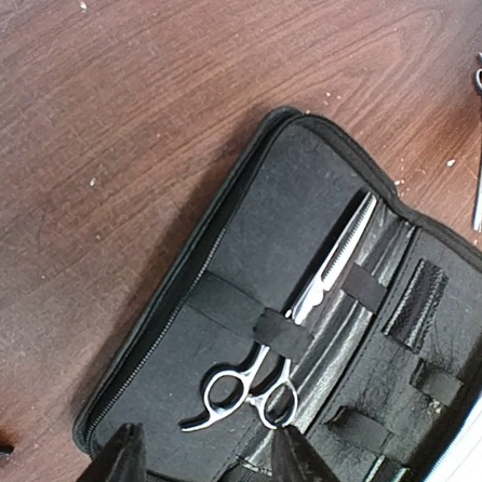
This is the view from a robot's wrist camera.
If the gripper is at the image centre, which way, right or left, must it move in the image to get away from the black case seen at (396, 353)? left
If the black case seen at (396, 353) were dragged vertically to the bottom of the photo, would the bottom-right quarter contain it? yes
